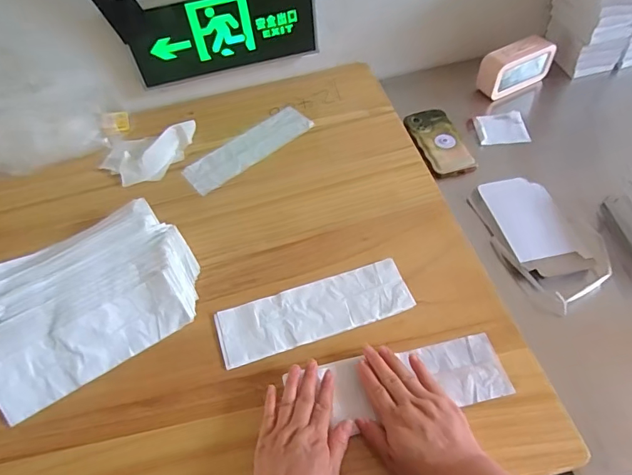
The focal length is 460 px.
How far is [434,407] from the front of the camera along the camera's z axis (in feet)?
1.59

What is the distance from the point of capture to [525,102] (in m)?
0.97

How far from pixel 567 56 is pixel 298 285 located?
75.7cm

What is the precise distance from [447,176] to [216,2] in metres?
0.49

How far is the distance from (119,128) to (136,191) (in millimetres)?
155

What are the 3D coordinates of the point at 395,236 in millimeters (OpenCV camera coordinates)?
(115, -1, 674)

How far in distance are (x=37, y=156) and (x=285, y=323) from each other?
0.55 meters

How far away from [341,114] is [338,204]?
224 millimetres

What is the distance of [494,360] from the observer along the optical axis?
21.62 inches

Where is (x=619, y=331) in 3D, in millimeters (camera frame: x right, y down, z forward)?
(439, 137, 679)

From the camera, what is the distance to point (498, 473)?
0.42m

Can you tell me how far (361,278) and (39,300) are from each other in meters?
0.44

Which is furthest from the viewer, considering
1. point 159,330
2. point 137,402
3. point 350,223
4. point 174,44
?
point 174,44

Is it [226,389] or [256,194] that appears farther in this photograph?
[256,194]

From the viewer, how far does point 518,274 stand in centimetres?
68.0

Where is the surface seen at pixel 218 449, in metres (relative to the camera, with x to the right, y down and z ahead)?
(-0.112, 0.242, 0.509)

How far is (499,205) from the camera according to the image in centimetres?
74.0

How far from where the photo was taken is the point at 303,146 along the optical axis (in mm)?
794

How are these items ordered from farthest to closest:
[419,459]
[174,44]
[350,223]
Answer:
[174,44] → [350,223] → [419,459]

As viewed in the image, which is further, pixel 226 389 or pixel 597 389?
pixel 597 389

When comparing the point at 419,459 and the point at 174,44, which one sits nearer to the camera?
the point at 419,459

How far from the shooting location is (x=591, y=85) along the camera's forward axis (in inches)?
39.24

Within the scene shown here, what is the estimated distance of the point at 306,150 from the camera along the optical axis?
78.6cm
